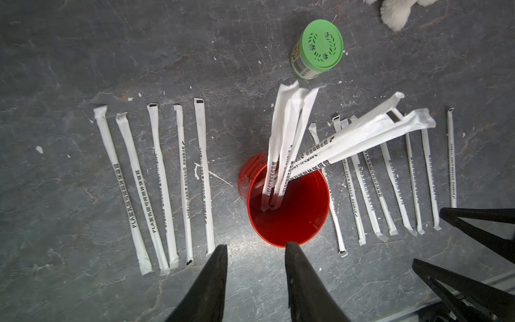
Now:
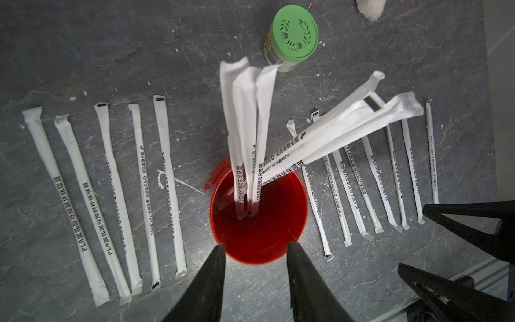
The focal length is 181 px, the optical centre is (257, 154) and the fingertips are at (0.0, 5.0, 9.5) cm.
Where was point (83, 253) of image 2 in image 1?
[133, 229]
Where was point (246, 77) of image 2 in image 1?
[297, 95]
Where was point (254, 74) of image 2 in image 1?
[302, 93]
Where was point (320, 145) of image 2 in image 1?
[345, 148]
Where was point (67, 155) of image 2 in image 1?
[124, 146]
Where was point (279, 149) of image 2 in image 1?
[309, 149]
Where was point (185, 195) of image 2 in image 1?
[217, 186]
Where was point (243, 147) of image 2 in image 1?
[282, 147]
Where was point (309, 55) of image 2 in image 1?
[333, 65]
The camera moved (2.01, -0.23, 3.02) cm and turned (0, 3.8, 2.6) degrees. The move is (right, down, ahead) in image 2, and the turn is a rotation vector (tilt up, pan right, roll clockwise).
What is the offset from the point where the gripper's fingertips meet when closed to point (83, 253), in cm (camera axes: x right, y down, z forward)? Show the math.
Match in image 1: (133, 229)
Lens distortion: small
Corrected for the turn = (133, 229) rotated by (0, -3.8, -2.6) degrees = (118, 239)
Parallax in x = 118 - 83 = 35 px
Pixels from centre = 118 - 257 = -139 px
Depth = (focal length * move right - pixels from centre * move ahead) / parallax = (181 * 2.01 - (-139) * 3.02) / 35 = (363.81 - (-419.78)) / 35 = 783.59 / 35 = 22.4 cm
Right of the camera ~ -21.6 cm
Down from the camera ~ 11.6 cm
From the fingertips = (right, down, depth) - fingertips = (-21.6, 11.6, 22.4) - (0.0, 5.0, 9.5) = (-21.6, 6.6, 12.9) cm
Is that point where the fingertips would close? no
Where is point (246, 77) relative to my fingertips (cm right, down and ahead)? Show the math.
Match in image 1: (297, 95)
Lens distortion: small
Corrected for the turn = (297, 95) rotated by (0, -3.8, -2.6) degrees = (282, 94)
Parallax in x = 282 - 246 = 36 px
Pixels from centre = 282 - 257 = 25 px
Depth = (focal length * move right - pixels from centre * move ahead) / parallax = (181 * 2.01 - 25 * 3.02) / 36 = (363.81 - 75.5) / 36 = 288.31 / 36 = 8.0 cm
Right of the camera ~ -0.5 cm
Down from the camera ~ -3.2 cm
From the fingertips = (right, down, depth) - fingertips = (-0.5, -3.2, 8.0) - (0.0, 5.0, 9.5) = (-0.5, -8.2, -1.5) cm
Is that point where the fingertips would close? no
